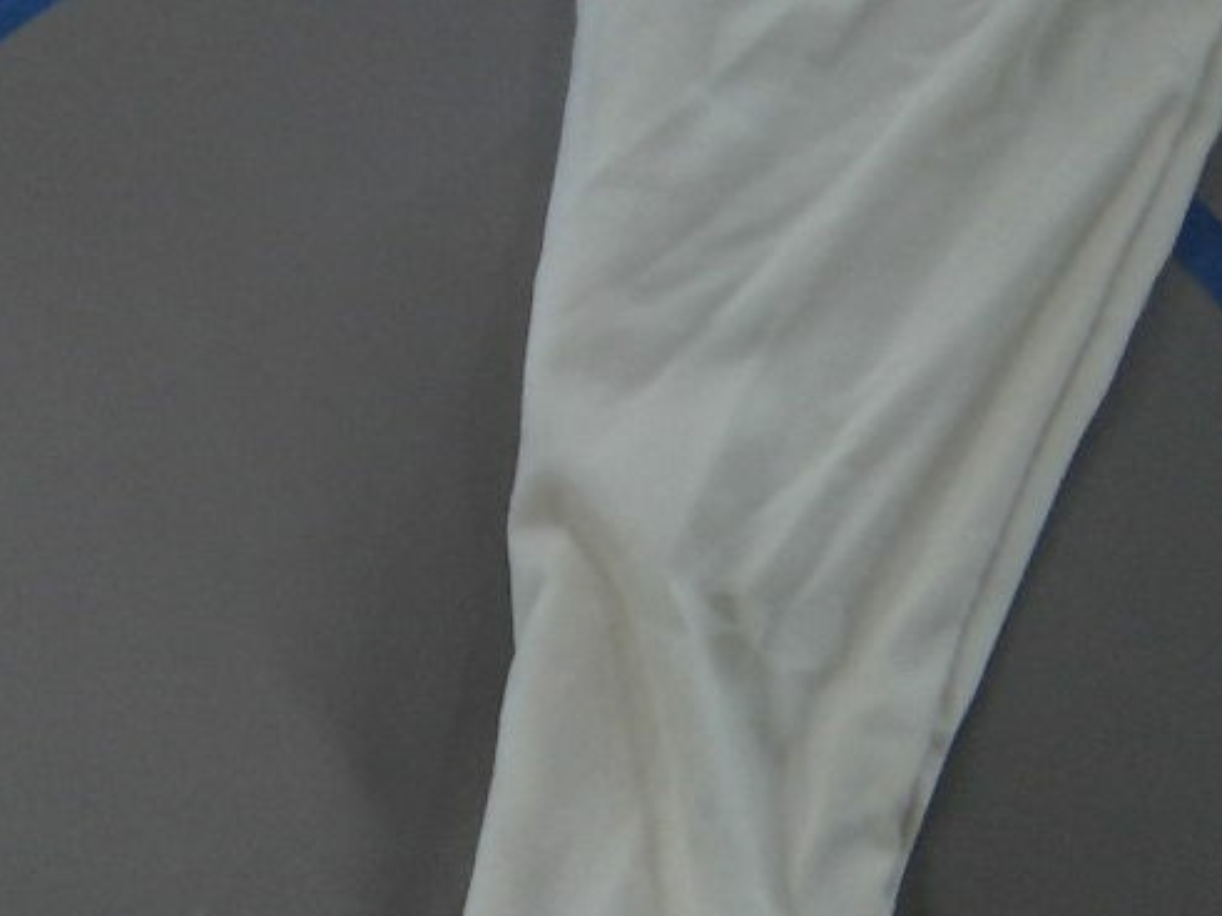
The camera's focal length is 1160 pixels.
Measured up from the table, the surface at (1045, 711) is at 0.0 cm.
